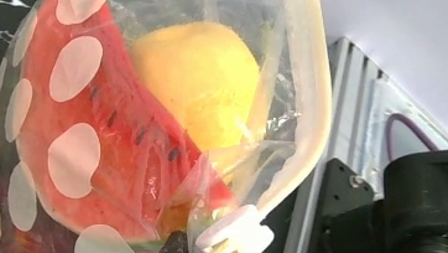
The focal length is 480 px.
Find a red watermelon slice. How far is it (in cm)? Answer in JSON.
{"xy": [109, 158], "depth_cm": 17.1}
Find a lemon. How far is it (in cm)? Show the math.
Location: (197, 66)
Endpoints: (170, 111), (247, 47)
Size in the image = √((247 - 170)² + (111 - 47)²) = 100 px
True size ≈ 3.4 cm
Depth = focal length · true size / size in the image = 480 · 3.4 / 100 = 16.3 cm
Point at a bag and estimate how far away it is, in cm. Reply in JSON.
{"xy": [162, 93], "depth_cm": 16.6}
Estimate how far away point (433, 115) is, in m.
0.702
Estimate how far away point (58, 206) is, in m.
0.187
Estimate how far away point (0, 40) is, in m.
0.359
